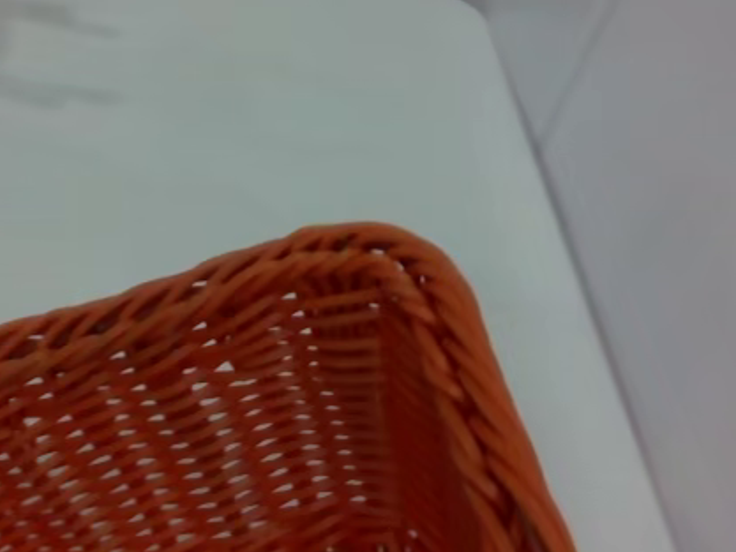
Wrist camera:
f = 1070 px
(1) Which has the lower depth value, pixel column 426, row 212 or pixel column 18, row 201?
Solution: pixel column 18, row 201
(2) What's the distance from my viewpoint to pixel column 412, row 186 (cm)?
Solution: 53.3 cm
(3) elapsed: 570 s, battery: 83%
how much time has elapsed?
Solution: 570 s have elapsed.
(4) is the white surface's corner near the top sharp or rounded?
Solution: The corner is rounded.
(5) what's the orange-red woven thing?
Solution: a wicker-style basket
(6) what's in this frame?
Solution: A close, slightly blurry view of the corner of an orange-red woven basket on a white surface, with a pale grey area off to the right.
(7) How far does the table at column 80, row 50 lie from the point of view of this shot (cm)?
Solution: 52.8 cm
